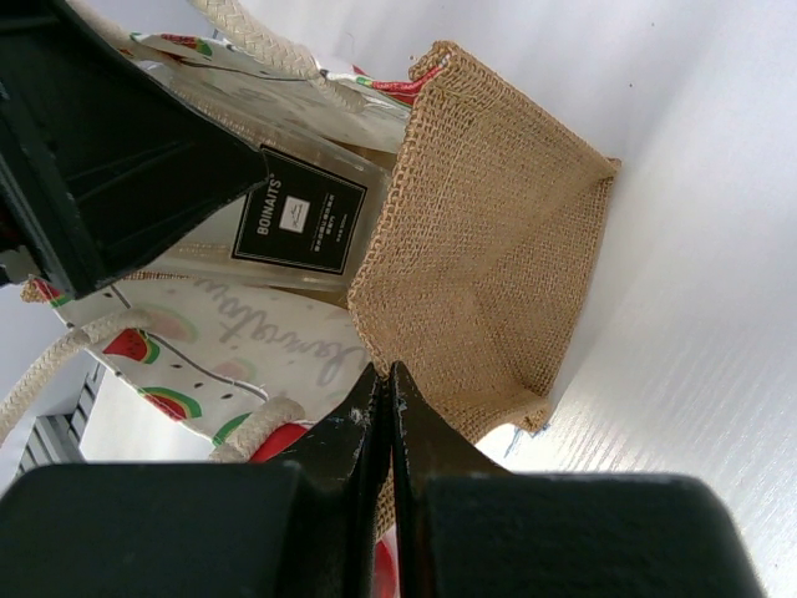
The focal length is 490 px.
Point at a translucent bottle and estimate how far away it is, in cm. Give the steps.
Pixel: (300, 231)
Edge pixels: (259, 284), (281, 121)
Apparent size = √((281 - 259)² + (284 - 121)²) = 164 px
Physical size ≈ 8.3 cm
Depth = focal length · physical size / apparent size = 490 · 8.3 / 164 = 24.8 cm
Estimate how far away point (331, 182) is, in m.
0.244
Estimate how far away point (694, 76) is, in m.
0.215
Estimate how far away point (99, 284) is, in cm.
13.0
